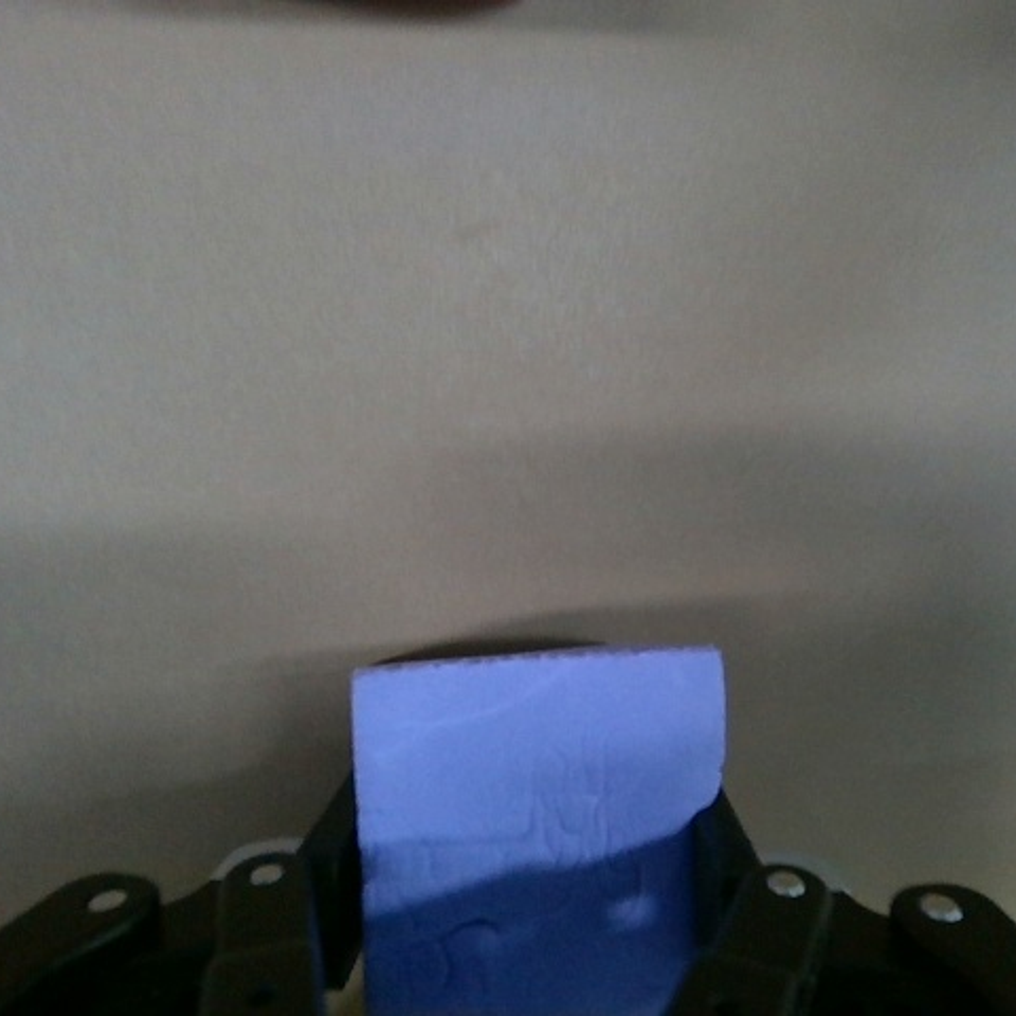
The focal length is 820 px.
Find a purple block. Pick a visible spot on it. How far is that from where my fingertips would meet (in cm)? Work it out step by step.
Where the fingertips would meet: at (536, 828), depth: about 16.4 cm
Purple block: at (532, 788), depth: about 12.5 cm
Forward = object depth - fingertip depth = 12.5 - 16.4 = -3.9 cm
Right of the fingertips: about 0.2 cm
Down from the fingertips: about -2.1 cm
Distance = sqrt(forward^2 + right^2 + down^2) = sqrt((-3.9)^2 + 0.2^2 + (-2.1)^2) = 4.4 cm
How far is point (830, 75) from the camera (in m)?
0.193
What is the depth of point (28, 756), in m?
0.160
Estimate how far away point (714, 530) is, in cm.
19.8
